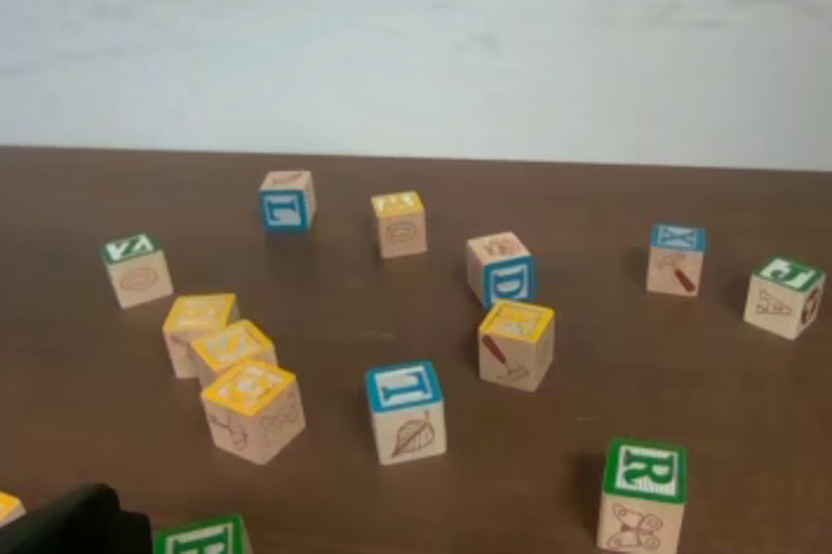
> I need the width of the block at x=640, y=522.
About 3.1 cm across.
